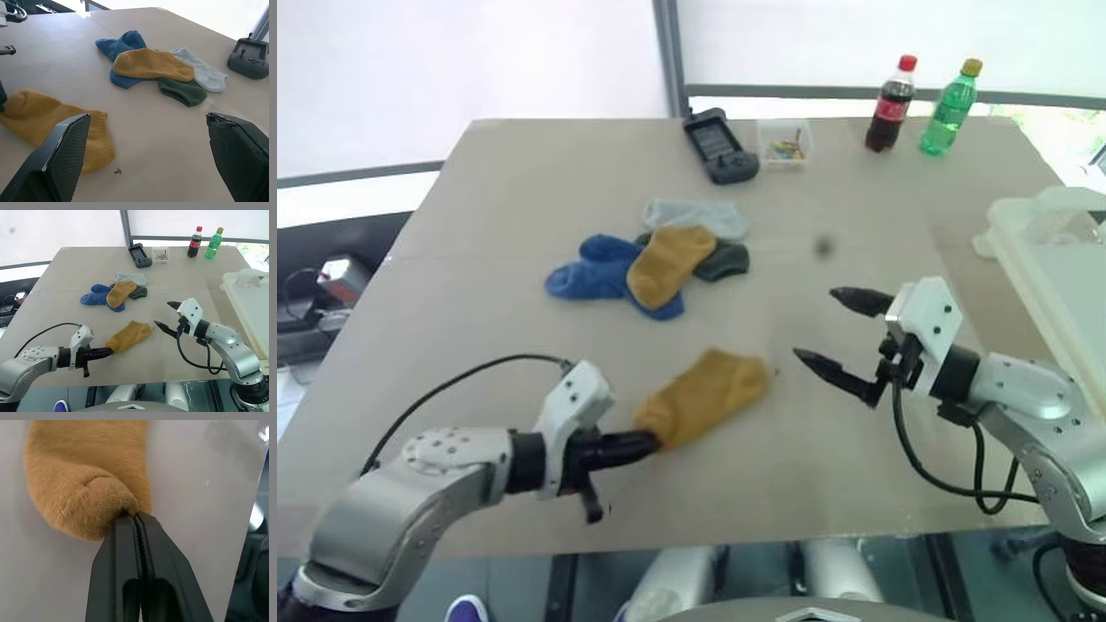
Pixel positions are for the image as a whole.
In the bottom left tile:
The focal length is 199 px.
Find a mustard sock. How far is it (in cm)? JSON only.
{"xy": [88, 456], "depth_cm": 11.7}
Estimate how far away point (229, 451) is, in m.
0.19
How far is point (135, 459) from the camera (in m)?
0.13
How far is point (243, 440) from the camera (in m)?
0.20
